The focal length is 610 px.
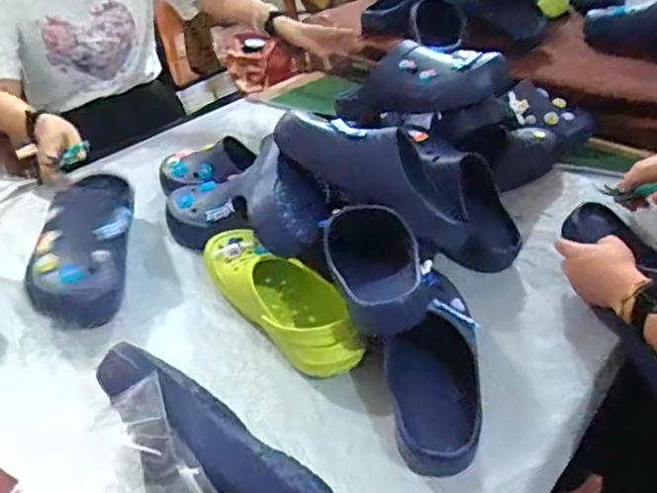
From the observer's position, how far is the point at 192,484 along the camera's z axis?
0.492 metres

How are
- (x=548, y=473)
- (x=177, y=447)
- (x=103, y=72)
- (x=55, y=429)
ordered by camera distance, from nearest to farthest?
(x=177, y=447)
(x=548, y=473)
(x=55, y=429)
(x=103, y=72)

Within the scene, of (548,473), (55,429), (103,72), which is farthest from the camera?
(103,72)

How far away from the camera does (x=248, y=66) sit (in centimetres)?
163.9

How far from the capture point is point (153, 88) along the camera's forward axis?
4.505 ft

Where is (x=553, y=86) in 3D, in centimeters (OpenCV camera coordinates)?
(41.4, -29.4, 109.2)

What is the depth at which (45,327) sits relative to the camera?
0.795 metres

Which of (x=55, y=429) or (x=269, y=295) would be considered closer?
(x=55, y=429)

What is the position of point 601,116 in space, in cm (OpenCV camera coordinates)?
(48.0, -22.9, 104.1)

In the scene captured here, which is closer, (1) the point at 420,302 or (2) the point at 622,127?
(1) the point at 420,302

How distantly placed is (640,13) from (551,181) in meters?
0.393

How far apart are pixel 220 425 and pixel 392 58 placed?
2.059ft

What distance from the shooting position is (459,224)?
799 millimetres

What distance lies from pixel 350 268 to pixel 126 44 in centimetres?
84.0

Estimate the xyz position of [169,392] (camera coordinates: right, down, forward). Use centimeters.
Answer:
(-14.8, 13.6, 57.8)

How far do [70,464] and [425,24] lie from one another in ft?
3.465

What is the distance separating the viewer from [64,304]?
2.437 ft

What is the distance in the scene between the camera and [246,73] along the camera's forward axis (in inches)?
64.61

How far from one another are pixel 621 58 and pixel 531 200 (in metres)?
0.451

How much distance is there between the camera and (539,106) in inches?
43.58

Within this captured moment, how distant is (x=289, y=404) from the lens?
67.6 cm

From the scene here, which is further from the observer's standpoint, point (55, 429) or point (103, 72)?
point (103, 72)

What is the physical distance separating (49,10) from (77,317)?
69.8cm
